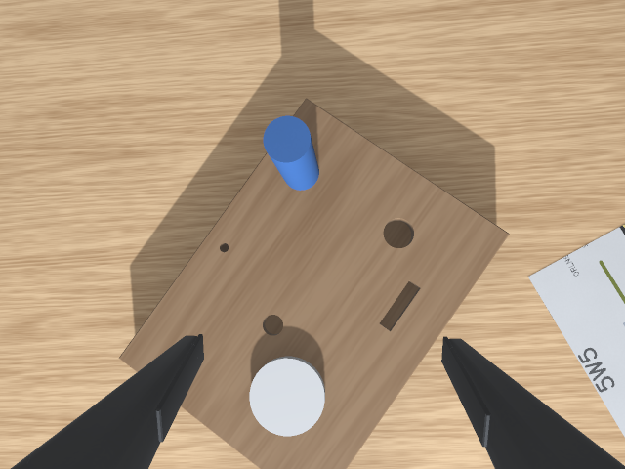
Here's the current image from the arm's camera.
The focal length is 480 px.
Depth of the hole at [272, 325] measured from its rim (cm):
0.6
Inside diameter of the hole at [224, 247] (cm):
0.5
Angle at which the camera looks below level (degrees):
83
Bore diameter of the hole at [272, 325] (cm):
1.0
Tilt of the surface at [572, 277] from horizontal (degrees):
0
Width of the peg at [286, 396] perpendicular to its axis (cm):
3.5
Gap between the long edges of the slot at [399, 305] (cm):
0.6
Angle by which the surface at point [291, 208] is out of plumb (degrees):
90
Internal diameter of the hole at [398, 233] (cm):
1.5
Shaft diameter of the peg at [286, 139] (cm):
1.8
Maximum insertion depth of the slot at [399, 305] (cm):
0.6
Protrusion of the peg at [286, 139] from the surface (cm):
5.6
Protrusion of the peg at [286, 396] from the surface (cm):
0.6
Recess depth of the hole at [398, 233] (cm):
1.0
